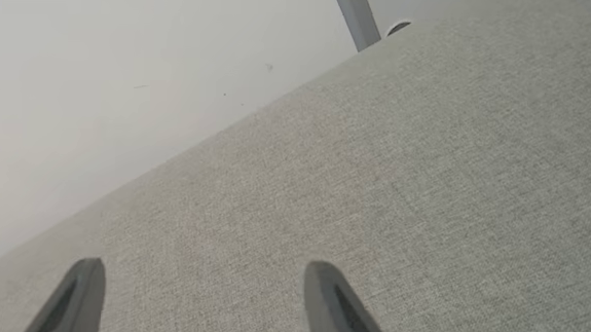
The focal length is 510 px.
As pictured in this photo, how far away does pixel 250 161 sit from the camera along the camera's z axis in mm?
353

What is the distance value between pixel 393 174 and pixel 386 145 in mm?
27

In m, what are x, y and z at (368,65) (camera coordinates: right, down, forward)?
(0.053, -0.076, 0.402)

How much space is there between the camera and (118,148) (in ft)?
2.034

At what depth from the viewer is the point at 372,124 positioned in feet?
1.067

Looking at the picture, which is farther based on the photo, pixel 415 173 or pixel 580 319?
pixel 415 173

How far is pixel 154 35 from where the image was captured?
56.6 centimetres

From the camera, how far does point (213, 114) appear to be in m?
0.631

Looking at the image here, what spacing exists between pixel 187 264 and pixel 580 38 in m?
0.254

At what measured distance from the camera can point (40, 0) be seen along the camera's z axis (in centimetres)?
51.3

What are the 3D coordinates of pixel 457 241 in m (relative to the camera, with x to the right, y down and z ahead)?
(0.068, 0.032, 0.232)

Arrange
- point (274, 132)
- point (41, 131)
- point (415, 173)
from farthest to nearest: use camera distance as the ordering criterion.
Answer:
1. point (41, 131)
2. point (274, 132)
3. point (415, 173)

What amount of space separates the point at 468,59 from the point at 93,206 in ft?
1.052

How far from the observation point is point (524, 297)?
7.94 inches

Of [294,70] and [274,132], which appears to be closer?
[274,132]

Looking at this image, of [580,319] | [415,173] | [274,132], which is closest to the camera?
[580,319]

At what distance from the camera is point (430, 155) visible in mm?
280

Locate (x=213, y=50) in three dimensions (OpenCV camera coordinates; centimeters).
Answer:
(-9.7, -13.5, 59.3)

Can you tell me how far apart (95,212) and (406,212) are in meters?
0.274

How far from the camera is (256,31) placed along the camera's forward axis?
59.5 cm

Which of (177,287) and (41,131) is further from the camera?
(41,131)

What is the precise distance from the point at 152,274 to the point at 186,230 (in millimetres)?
37

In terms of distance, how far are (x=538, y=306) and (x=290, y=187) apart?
5.78 inches
